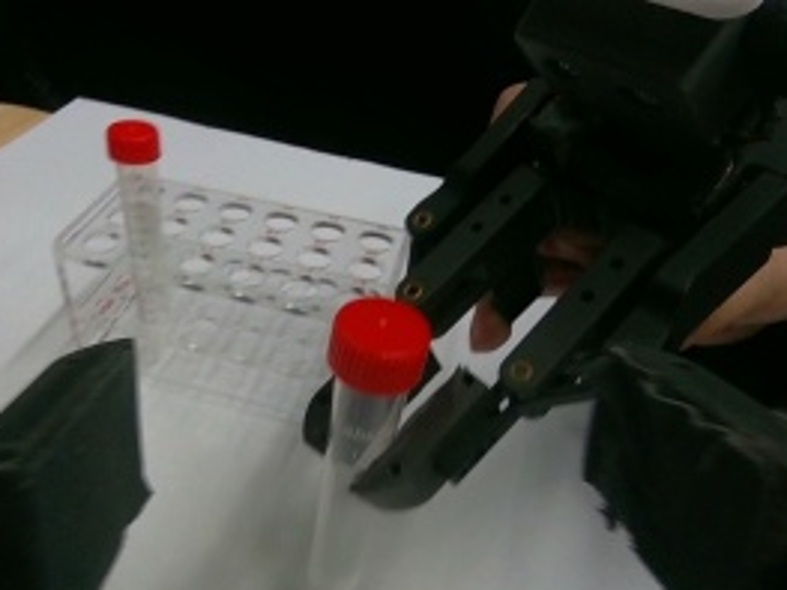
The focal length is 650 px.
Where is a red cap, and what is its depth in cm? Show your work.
Location: (381, 336)
Edge pixels: (330, 345), (429, 345)
Span in the image = 429 - 330 = 99 px
True span ≈ 2.1 cm
Depth = focal length × true span / span in the image = 650 × 2.1 / 99 = 13.8 cm
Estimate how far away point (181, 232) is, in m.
0.32
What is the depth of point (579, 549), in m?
0.28
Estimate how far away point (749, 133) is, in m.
0.14
